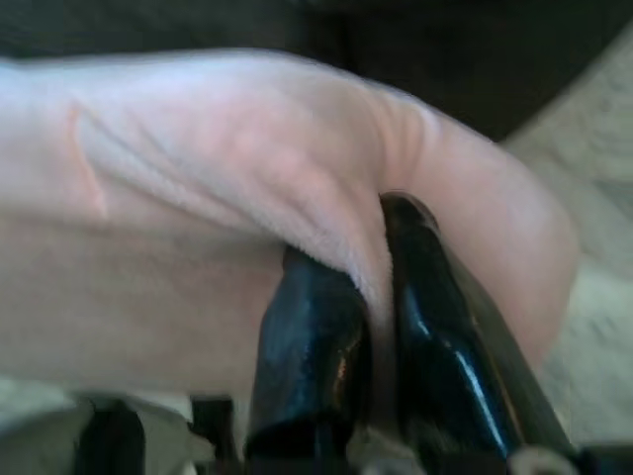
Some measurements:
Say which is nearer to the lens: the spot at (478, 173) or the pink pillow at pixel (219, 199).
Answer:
The pink pillow at pixel (219, 199)
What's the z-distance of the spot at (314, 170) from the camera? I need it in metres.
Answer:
About 0.064 metres
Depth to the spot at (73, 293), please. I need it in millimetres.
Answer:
About 95 millimetres
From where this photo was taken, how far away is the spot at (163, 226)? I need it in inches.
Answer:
About 3.1 inches
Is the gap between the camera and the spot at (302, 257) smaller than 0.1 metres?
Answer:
Yes
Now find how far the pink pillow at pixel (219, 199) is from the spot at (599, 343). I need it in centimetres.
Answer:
About 74.5 centimetres
